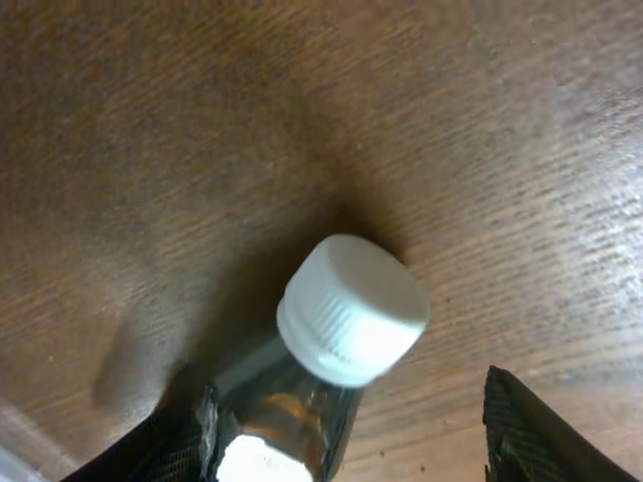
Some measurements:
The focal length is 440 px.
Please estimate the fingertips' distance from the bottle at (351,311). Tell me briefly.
0.8 inches from the fingertips.
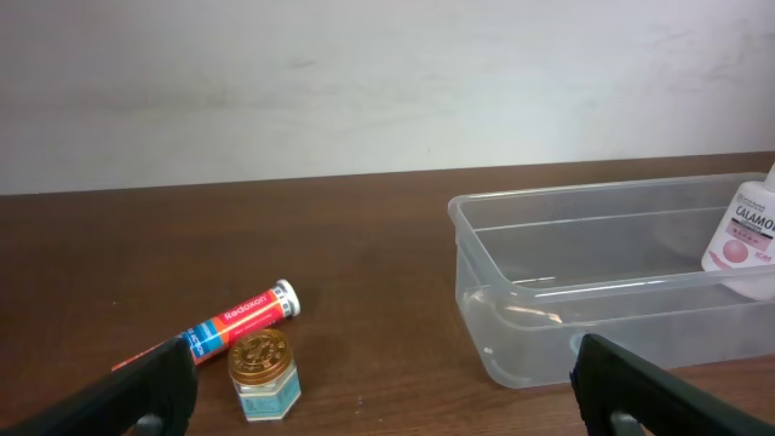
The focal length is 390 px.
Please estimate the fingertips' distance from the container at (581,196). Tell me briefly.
12.0 inches from the fingertips.
